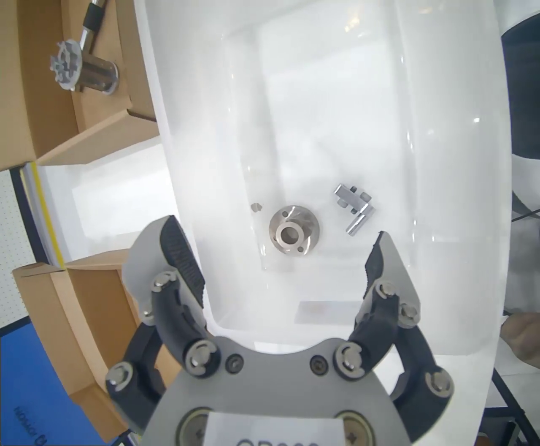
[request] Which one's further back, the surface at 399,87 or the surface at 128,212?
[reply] the surface at 128,212
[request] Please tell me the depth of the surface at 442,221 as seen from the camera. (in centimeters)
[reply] 18.1 centimetres
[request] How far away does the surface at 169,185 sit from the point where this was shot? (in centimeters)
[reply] 26.7 centimetres
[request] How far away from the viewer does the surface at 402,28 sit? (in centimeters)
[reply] 15.7 centimetres
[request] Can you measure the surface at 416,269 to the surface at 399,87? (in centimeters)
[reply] 17.2 centimetres
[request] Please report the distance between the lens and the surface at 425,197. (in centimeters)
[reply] 18.3 centimetres
